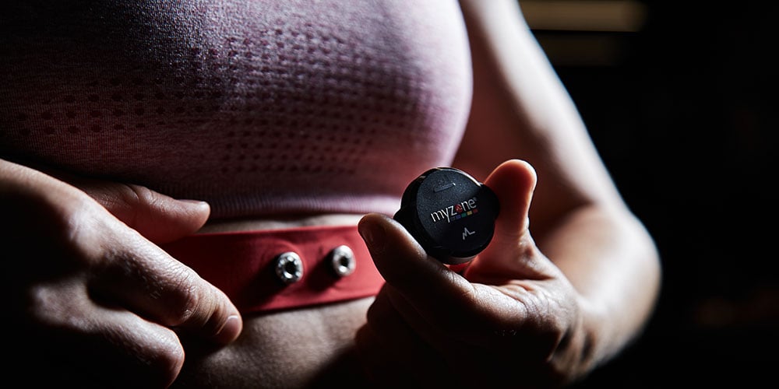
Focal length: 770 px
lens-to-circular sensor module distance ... 28.9 cm
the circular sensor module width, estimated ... 3.7 cm
